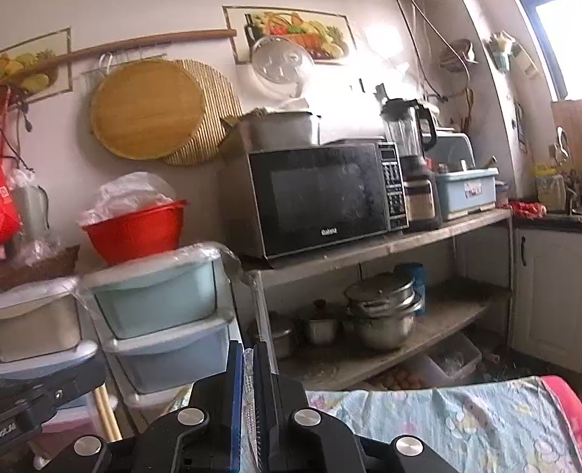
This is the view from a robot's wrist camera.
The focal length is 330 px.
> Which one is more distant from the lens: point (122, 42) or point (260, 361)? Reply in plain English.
Point (122, 42) is further away.
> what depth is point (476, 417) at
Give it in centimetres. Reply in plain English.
Approximately 41.2 cm.
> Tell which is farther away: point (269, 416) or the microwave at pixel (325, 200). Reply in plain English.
The microwave at pixel (325, 200) sits farther back.
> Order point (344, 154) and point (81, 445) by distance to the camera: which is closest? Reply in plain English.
Pretty sure it's point (81, 445).
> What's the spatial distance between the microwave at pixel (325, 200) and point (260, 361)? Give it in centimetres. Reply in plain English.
Roughly 75.1 cm in a straight line.
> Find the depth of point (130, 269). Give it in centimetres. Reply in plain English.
Depth: 64.6 cm.
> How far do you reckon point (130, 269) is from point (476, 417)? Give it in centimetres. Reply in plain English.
Straight line: 72.6 cm.
